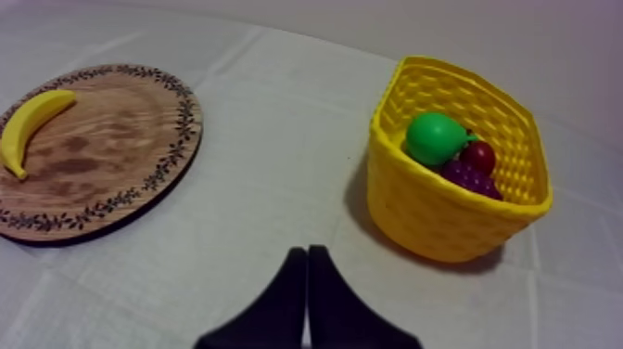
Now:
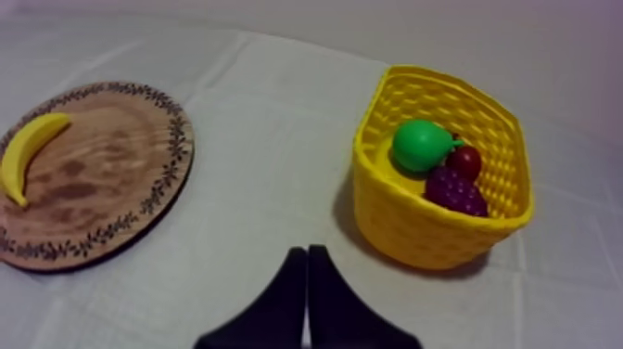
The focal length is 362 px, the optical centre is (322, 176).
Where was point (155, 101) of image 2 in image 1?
[164, 84]
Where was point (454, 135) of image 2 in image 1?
[468, 130]
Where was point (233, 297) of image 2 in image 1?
[235, 280]
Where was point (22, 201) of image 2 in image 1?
[21, 173]
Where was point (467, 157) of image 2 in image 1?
[481, 152]
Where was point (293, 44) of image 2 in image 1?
[306, 40]
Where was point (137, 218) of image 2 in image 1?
[139, 194]
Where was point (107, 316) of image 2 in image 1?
[98, 294]
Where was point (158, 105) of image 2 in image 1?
[168, 87]
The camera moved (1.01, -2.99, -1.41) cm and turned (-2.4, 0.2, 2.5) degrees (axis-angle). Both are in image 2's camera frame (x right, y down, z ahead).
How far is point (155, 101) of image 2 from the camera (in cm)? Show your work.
Match in image 1: (164, 84)
Lens distortion: too large to triangulate
Estimated depth ≈ 44.3 cm
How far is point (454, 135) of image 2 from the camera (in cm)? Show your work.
Match in image 1: (468, 130)
Lens distortion: too large to triangulate
Estimated depth ≈ 44.6 cm
